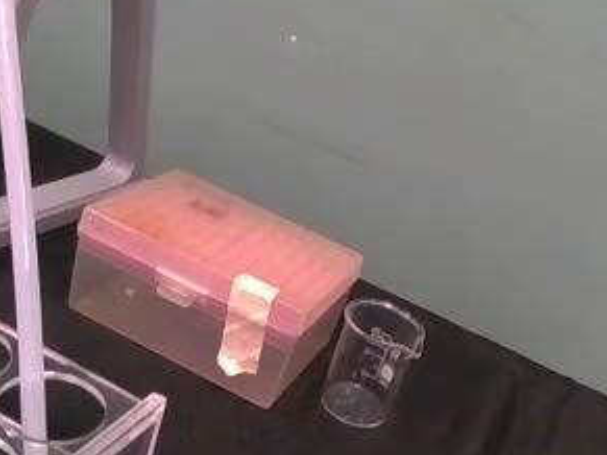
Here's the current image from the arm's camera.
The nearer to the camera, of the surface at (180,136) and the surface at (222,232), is the surface at (222,232).
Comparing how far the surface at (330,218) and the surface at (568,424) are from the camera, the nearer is the surface at (568,424).
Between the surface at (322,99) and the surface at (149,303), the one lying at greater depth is the surface at (322,99).
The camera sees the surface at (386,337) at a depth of 15.5 inches.
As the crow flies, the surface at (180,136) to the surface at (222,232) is 19.1 inches.
